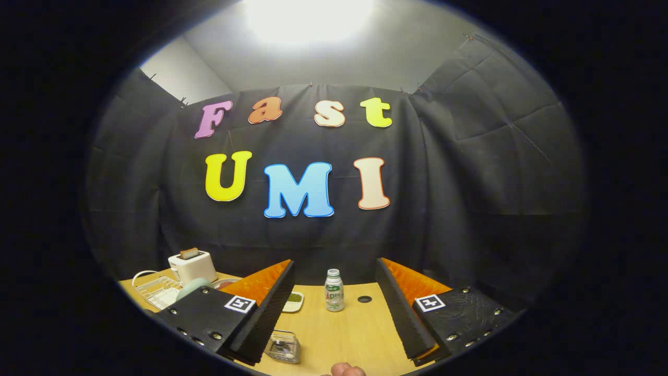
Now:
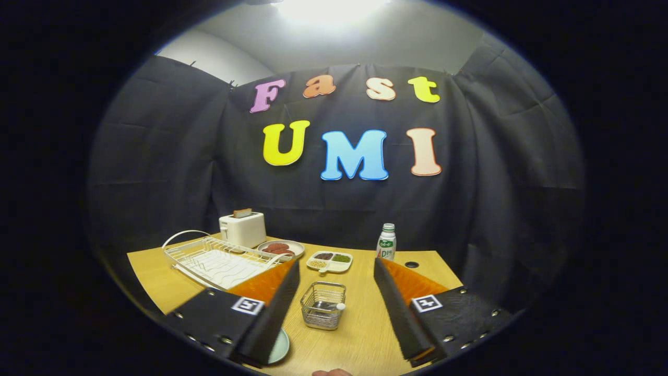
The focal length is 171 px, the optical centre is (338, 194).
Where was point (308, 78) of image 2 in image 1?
[255, 100]
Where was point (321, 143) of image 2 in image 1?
[263, 177]
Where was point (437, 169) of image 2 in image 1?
[385, 201]
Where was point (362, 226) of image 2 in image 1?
[311, 263]
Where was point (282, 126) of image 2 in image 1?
[223, 157]
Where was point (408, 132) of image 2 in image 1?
[355, 163]
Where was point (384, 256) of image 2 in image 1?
[333, 298]
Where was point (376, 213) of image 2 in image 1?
[324, 249]
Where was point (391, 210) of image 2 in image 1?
[340, 245]
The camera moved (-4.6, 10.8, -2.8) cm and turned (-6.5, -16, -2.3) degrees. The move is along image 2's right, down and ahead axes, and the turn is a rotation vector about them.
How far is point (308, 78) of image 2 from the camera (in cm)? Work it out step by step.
Same point in image 1: (255, 100)
Lens distortion: too large to triangulate
Depth by eye ≈ 89.1 cm
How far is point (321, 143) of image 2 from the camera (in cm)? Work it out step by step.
Same point in image 1: (263, 177)
Lens distortion: too large to triangulate
Depth by eye ≈ 87.6 cm
